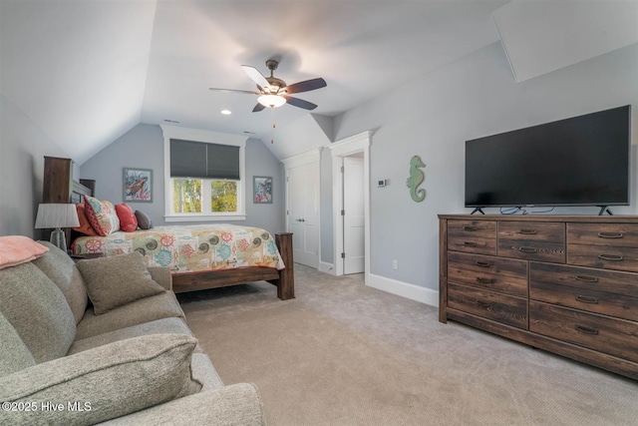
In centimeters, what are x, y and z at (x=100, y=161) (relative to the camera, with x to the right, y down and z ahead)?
(-358, -85, 489)

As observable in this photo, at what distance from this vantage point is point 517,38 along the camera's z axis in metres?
2.40

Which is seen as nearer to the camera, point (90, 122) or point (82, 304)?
point (82, 304)

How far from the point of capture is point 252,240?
3590 mm

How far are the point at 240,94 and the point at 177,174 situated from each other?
2.39 m

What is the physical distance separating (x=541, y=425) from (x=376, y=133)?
3.42 metres

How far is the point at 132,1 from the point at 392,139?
2.93m

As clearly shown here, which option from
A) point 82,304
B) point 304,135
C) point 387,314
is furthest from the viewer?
point 304,135

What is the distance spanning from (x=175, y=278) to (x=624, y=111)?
394cm

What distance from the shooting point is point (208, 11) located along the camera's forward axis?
2236mm

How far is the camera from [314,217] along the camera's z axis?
553 centimetres

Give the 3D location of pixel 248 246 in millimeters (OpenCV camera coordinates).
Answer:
(-837, 404, 3562)

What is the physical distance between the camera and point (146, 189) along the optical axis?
17.2 feet

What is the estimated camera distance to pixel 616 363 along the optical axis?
1823mm

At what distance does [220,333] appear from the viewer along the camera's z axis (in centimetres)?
262

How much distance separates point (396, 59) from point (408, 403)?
2.98 meters

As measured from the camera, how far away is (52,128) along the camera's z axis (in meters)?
2.77

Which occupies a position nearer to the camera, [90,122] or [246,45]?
[246,45]

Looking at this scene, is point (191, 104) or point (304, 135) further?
point (304, 135)

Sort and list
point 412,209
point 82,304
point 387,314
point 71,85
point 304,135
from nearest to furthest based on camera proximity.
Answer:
point 82,304, point 71,85, point 387,314, point 412,209, point 304,135

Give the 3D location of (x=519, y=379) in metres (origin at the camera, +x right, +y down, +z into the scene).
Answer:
(1.26, 1.04, 1.88)

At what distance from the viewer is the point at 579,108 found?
232 cm

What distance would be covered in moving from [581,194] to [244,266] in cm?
318
